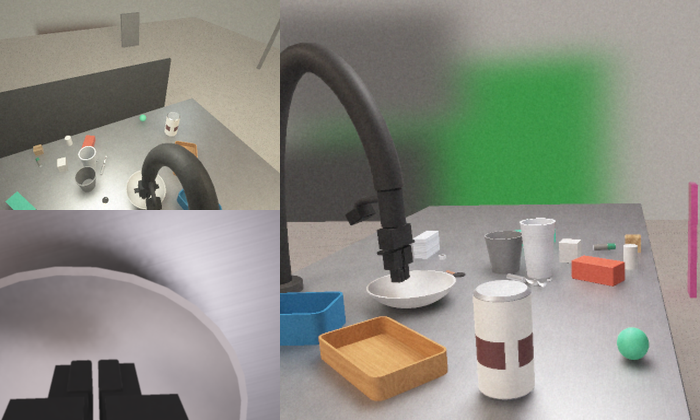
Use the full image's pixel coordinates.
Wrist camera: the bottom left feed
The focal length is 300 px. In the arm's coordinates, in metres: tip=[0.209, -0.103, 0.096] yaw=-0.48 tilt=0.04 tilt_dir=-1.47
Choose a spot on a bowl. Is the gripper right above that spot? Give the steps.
Bowl: at (61, 328)
Going straight down, the gripper lands at: (94, 349)
Error right in the picture ≈ -0.015 m
Error up in the picture ≈ 0.012 m
Picture right, in the arm's axes = (cos(yaw), sin(yaw)) = (cos(-0.48), sin(-0.48)) = (0.887, -0.462)
Picture up, in the arm's axes = (-sin(yaw), cos(yaw)) = (0.462, 0.887)
Move = error right × picture right + error up × picture up = -0.015 × (0.887, -0.462) + 0.012 × (0.462, 0.887) = (-0.008, 0.018) m
Goal = tip + move = (0.209, -0.103) + (-0.008, 0.018) = (0.201, -0.085) m
Distance to move = √((-0.008)² + 0.018²) = 0.01970 m
Lined up (within 0.02 m)? 0.01970 < 0.02, so yes
